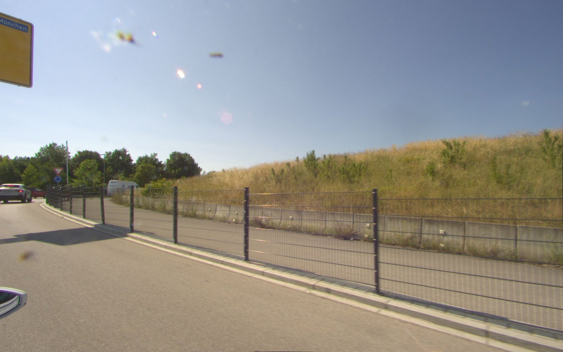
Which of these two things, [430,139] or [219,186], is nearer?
[219,186]

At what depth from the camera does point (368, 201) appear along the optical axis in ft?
44.6

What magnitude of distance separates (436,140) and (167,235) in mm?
18804

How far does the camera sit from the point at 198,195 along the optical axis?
22073 millimetres

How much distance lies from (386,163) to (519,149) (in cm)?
687

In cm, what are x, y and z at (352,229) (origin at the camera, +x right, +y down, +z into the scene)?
(222, 145, 903)

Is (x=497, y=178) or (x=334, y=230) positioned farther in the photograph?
(x=497, y=178)

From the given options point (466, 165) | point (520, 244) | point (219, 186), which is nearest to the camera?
point (520, 244)

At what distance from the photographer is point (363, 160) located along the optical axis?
62.4 feet

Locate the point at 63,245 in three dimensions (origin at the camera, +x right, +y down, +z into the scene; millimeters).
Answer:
(-5353, 1509, 7070)

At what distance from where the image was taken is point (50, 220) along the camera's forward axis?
11512 mm

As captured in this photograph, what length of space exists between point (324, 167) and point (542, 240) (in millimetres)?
12810

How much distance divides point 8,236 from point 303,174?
14756 mm

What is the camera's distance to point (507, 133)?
16743mm

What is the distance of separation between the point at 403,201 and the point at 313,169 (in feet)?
26.5

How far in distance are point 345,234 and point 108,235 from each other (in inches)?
276

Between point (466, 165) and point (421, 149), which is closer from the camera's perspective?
point (466, 165)

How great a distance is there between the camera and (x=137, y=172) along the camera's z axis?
72.2 meters

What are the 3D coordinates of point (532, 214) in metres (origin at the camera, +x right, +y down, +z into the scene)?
(8.19, 1.04, 9.40)

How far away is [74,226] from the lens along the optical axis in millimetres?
9912

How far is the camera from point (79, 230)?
9233 millimetres

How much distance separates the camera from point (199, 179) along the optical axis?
27644 millimetres

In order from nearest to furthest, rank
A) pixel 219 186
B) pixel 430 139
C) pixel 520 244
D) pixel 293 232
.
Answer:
pixel 520 244
pixel 293 232
pixel 219 186
pixel 430 139
